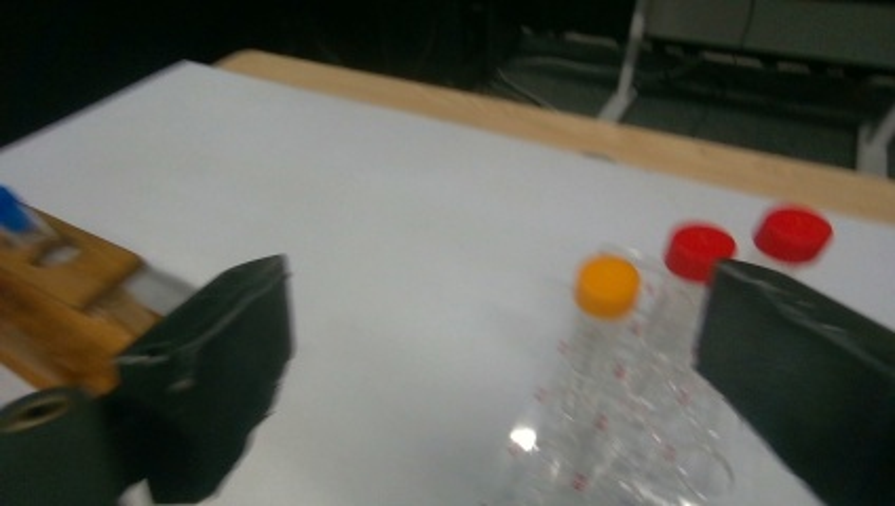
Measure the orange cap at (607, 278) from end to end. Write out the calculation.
Physical span ≈ 2.1 cm
Opposite edges: (607, 256), (607, 317)
Apparent span = 317 - 256 = 61 px
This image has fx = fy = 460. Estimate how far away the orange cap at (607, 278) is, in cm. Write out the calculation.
Distance = focal length × physical span / apparent span = 460 × 2.1 / 61 = 15.8 cm
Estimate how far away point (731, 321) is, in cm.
8.0
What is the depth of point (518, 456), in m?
0.229
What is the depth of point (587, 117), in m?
1.601
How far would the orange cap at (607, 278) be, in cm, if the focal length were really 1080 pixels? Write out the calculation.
Distance = focal length × physical span / apparent span = 1080 × 2.1 / 61 = 37.2 cm
